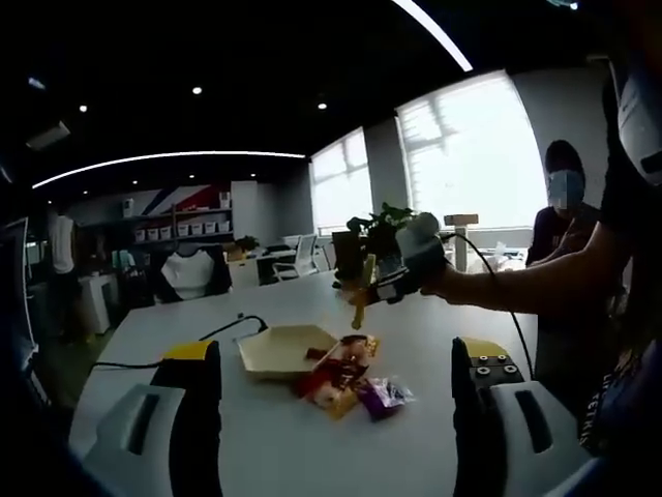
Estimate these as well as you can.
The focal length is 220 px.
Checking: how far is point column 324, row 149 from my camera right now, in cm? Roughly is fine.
around 381 cm

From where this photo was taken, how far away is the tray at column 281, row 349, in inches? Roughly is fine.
around 17 in

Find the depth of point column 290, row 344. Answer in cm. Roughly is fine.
around 46 cm

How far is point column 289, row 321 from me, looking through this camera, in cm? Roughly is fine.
around 61 cm

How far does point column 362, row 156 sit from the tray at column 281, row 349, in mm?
around 3195 mm

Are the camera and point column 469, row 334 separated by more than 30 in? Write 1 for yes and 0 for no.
0

